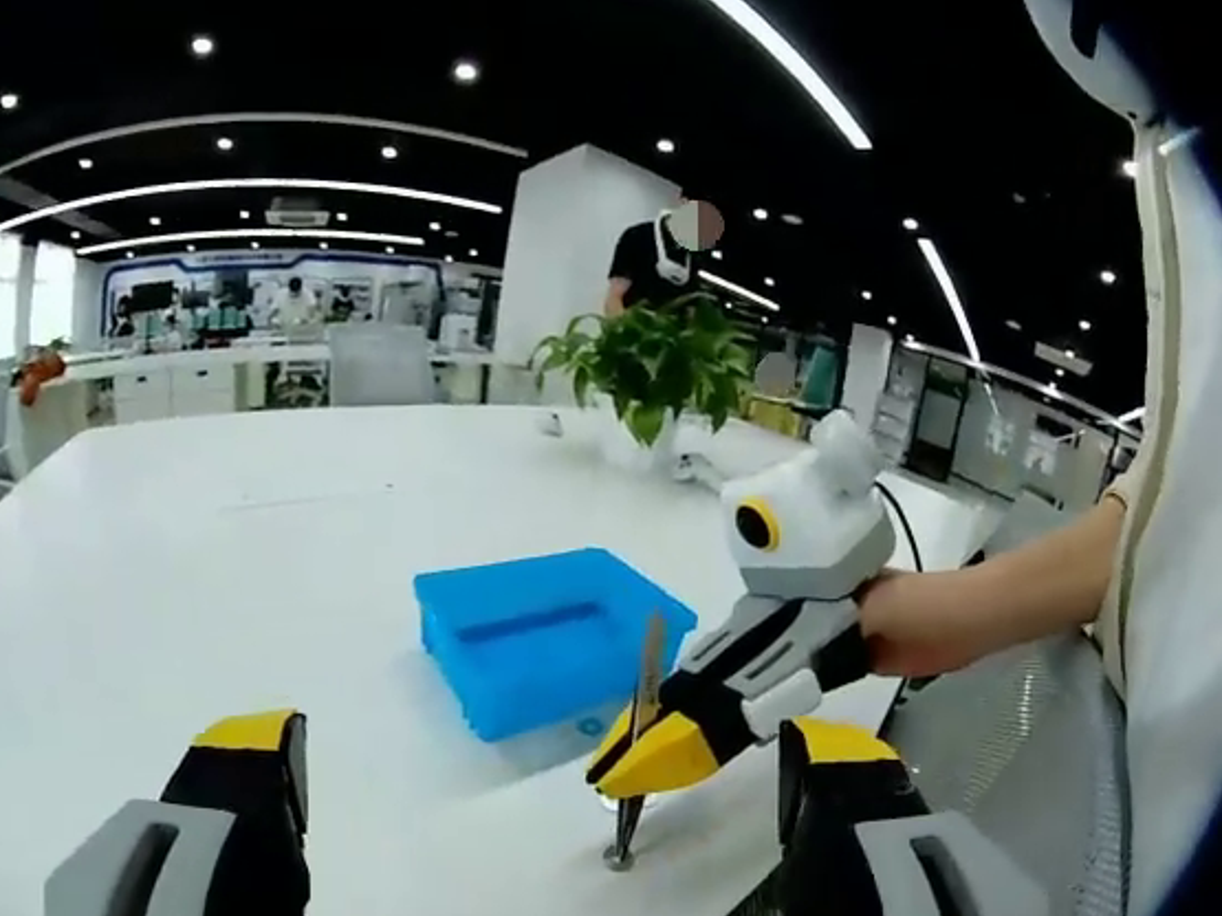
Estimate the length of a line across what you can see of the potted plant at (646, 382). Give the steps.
Real span ≈ 25.9 cm
Opposite edges: (632, 308), (660, 453)
Span in pixels = √((660 − 632)² + (453 − 308)²) = 148 px
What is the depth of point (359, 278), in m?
4.375
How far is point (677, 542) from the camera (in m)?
0.557
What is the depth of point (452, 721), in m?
0.257
